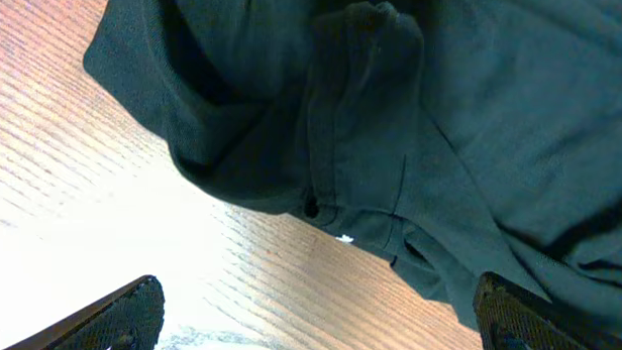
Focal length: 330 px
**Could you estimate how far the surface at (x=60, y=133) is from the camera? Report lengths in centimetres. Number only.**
19.1

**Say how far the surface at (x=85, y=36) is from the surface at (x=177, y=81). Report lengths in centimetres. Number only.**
8.2

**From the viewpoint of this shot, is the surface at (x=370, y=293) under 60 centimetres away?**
yes

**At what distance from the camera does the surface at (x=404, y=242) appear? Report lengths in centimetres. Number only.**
22.9

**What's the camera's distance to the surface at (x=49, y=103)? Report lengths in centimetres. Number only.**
18.8

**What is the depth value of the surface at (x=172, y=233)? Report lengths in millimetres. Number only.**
210

